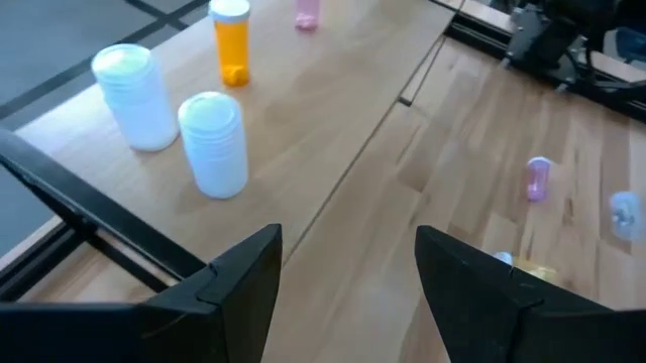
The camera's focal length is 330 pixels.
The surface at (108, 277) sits 12 in from the camera.
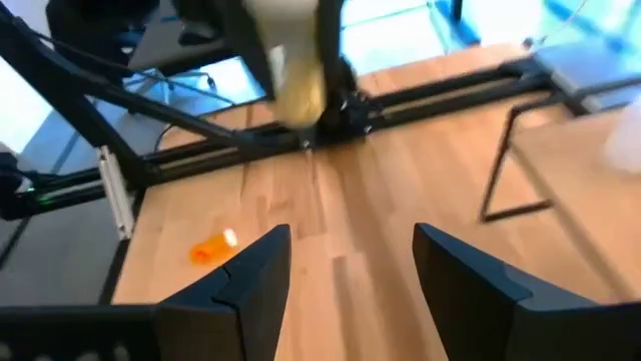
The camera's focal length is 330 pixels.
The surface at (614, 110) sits 12 in from the camera.
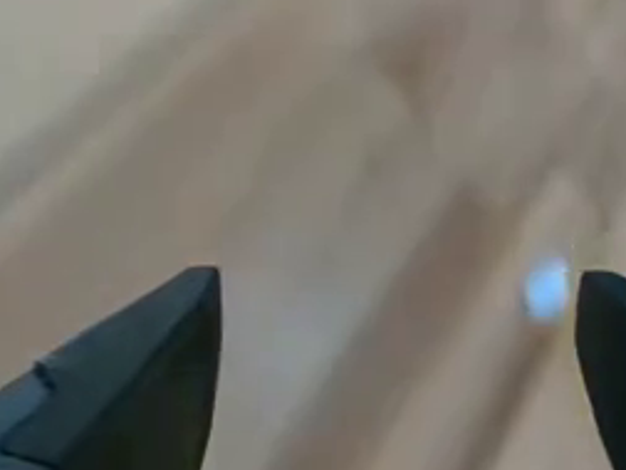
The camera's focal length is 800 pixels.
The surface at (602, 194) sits 18 in from the camera.
